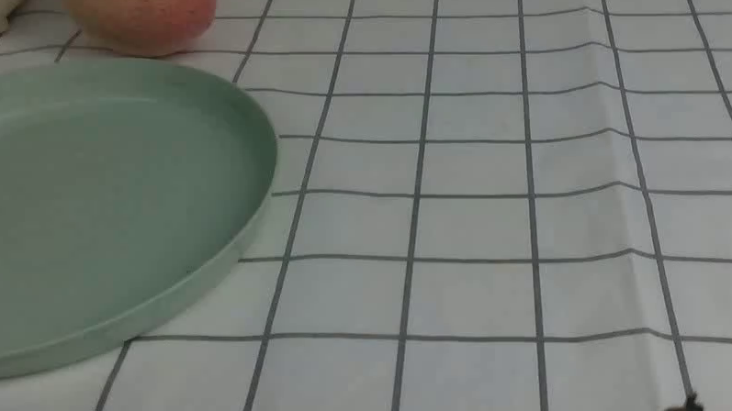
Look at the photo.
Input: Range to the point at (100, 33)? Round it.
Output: Roughly 42 centimetres
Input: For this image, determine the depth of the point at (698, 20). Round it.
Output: Roughly 43 centimetres
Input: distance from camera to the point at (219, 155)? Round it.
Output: Roughly 37 centimetres
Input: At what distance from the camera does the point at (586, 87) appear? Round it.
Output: Roughly 39 centimetres
